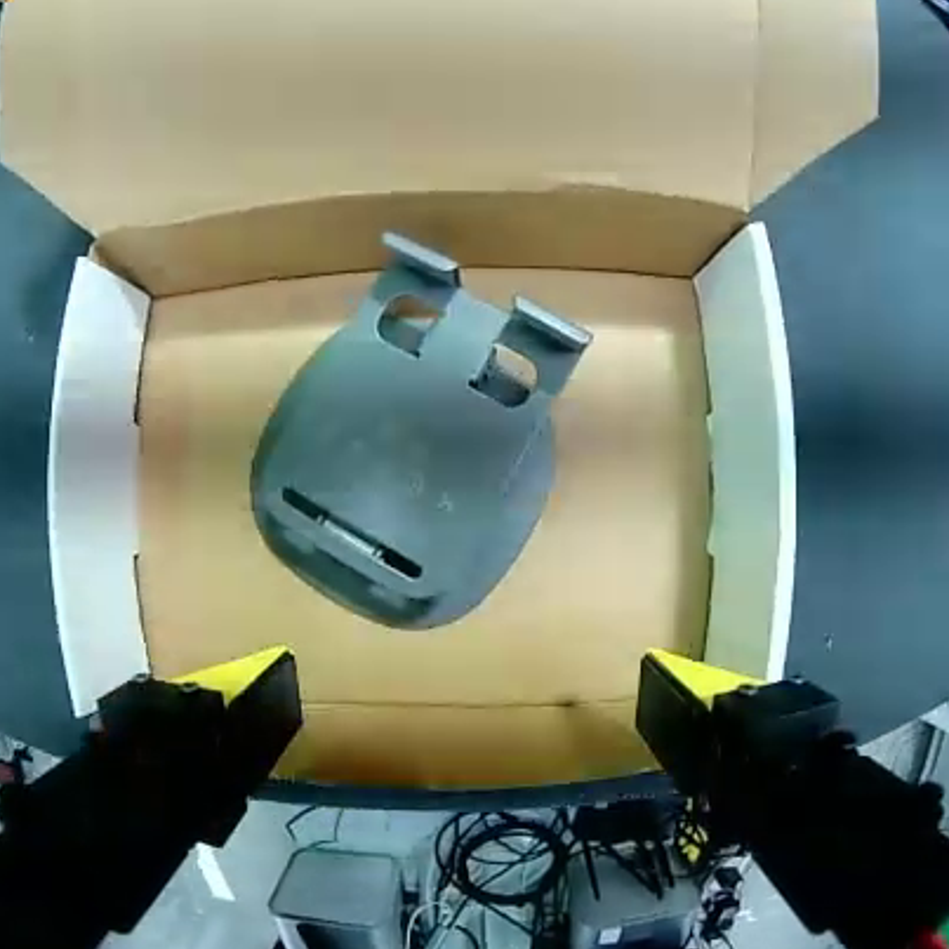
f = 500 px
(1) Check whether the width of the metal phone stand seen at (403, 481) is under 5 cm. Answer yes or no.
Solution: No
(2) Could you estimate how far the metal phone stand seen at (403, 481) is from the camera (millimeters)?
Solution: 123 mm
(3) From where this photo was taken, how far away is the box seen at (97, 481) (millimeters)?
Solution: 126 mm
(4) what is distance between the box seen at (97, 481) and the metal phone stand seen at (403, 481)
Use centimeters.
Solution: 10.2 cm
